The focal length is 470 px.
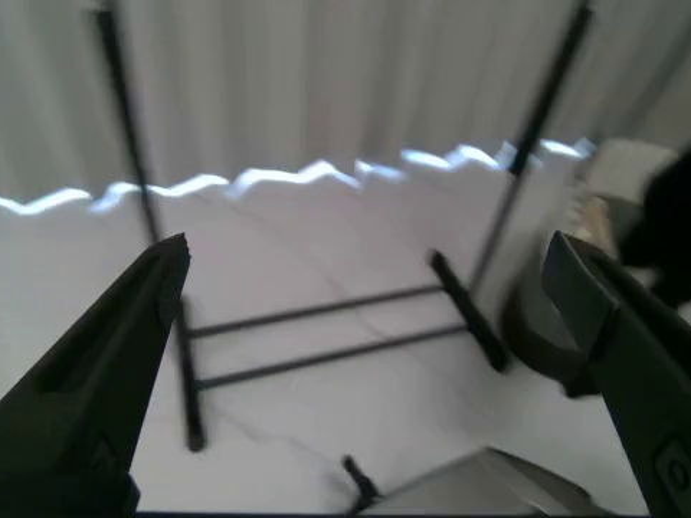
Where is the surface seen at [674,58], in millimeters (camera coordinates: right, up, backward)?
(1129, 691, -1640)

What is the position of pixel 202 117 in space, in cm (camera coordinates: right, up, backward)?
(-41.0, 40.6, -133.0)

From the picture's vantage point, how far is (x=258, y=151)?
4.850 ft

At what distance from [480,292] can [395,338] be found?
316mm

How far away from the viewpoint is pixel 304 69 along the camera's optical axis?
1.33 m

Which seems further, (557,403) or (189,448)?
(557,403)

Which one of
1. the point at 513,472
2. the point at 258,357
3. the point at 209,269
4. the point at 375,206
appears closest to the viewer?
the point at 513,472

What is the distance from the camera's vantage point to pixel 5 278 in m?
1.15

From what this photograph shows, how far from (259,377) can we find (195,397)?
150 mm

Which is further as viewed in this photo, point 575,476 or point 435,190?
point 435,190

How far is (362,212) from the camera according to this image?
1525 millimetres

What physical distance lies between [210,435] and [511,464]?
572 mm

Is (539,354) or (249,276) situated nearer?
(539,354)

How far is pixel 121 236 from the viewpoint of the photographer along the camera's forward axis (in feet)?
4.27

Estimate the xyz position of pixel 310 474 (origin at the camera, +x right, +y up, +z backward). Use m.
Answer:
(-0.069, -0.421, -0.911)

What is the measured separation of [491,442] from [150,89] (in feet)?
3.95

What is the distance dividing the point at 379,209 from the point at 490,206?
0.40 m

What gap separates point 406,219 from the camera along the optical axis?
1525mm

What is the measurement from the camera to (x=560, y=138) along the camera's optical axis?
1.87 meters

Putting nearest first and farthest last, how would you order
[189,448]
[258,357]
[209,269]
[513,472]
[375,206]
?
[513,472] < [189,448] < [258,357] < [209,269] < [375,206]

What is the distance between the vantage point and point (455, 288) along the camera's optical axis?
1.30m

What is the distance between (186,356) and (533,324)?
0.77 m

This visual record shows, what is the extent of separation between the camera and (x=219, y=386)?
1019 millimetres
